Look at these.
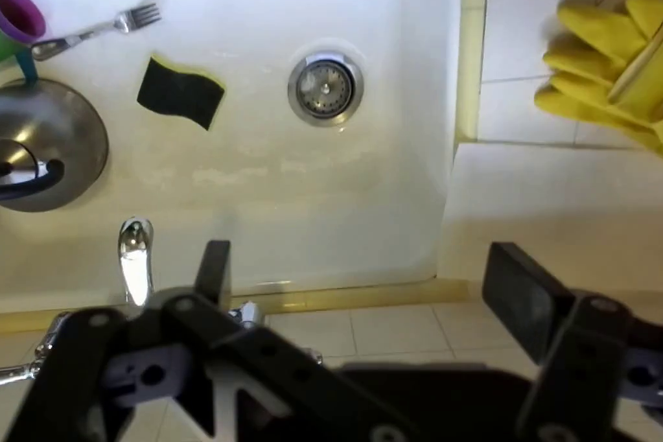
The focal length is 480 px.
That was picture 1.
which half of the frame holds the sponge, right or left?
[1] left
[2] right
[1] left
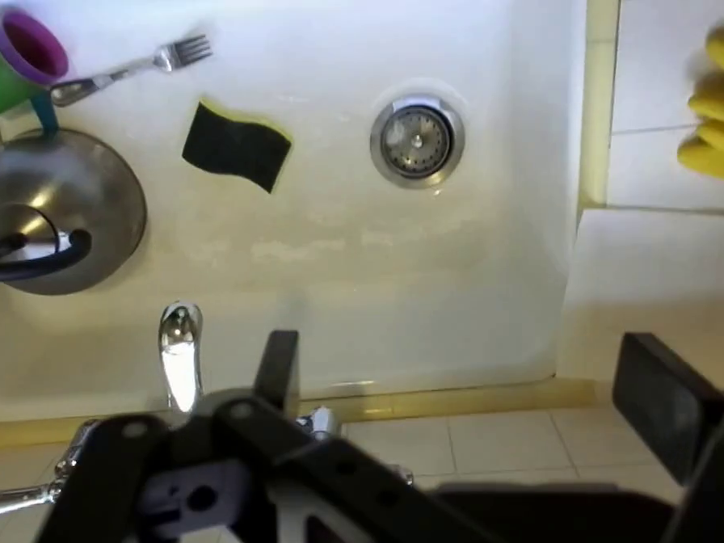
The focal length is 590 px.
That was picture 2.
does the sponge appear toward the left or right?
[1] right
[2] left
[2] left
